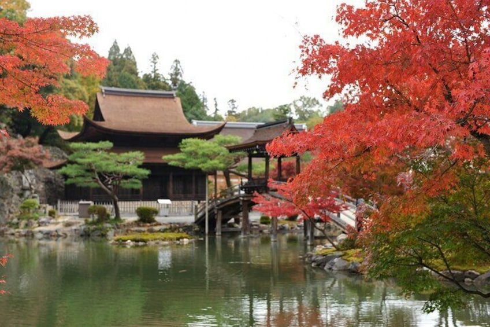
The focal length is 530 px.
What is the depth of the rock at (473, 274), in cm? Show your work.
Edges: (464, 272), (478, 276)
Actual span ≈ 32.6 cm
Span in pixels = √((478 - 464)² + (276 - 272)²) = 15 px
Distance = focal length · actual span / span in pixels = 530 · 32.6 / 15 = 1151.9 cm
